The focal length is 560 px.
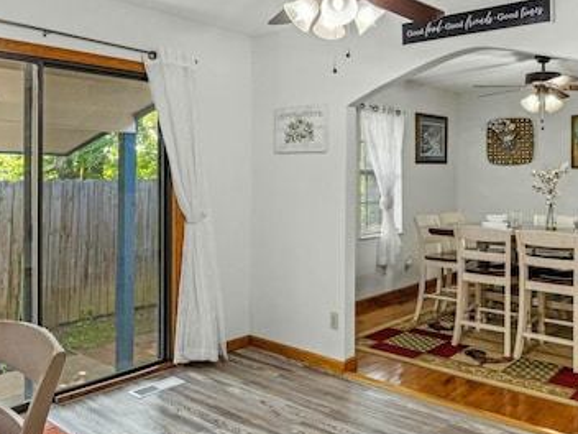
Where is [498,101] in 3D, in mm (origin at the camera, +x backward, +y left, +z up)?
(-6698, -2571, 1420)

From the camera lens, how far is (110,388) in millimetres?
3703

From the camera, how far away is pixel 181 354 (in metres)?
4.05

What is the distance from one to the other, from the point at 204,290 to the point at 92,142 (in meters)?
1.25

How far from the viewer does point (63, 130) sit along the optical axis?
3.52 metres

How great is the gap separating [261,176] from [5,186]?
72.3 inches

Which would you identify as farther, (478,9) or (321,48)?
(321,48)

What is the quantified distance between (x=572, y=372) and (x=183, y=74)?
11.1 feet

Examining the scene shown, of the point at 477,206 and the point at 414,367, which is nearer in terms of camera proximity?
the point at 414,367

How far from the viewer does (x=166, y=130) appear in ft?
12.6

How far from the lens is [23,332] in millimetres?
1311

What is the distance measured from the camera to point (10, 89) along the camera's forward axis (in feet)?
10.8

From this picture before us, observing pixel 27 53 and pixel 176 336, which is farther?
pixel 176 336

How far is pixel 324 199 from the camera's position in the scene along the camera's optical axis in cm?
408

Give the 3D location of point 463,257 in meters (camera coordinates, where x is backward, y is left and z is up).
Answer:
(-4.38, -1.38, -0.31)

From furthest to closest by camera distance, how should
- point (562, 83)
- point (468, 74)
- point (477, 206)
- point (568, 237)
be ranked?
point (477, 206)
point (468, 74)
point (562, 83)
point (568, 237)

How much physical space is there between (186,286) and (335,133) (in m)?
1.50

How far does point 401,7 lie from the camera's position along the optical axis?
2486 mm

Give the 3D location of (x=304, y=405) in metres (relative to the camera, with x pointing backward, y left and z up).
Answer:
(-3.42, -0.10, -1.11)

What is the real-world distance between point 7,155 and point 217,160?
4.78 ft

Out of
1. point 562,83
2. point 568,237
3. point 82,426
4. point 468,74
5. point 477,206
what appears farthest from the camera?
point 477,206

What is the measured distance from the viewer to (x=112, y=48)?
12.0ft

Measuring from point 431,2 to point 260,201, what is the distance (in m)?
1.99
